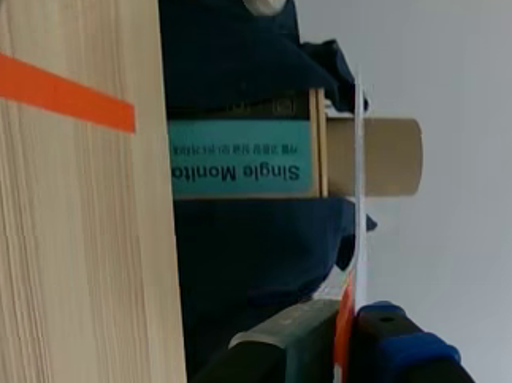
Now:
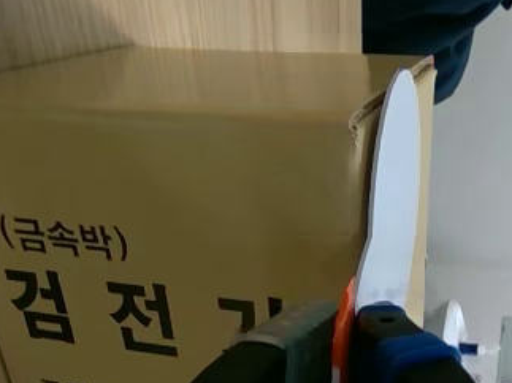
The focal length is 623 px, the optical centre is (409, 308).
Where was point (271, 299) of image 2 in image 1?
out of view
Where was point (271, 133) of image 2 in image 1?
out of view
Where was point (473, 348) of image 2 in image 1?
out of view
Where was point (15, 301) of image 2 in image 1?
out of view
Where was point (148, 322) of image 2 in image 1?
out of view
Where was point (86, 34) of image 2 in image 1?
out of view
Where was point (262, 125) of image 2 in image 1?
out of view
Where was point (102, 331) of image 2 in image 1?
out of view
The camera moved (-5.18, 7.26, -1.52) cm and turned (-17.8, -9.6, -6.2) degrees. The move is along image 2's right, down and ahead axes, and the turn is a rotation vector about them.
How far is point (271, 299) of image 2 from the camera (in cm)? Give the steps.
Same point in image 1: out of view, so can't triangulate
Estimated depth ≈ 13.8 cm
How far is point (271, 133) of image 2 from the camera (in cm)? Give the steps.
Same point in image 1: out of view, so can't triangulate
Estimated depth ≈ 12.1 cm
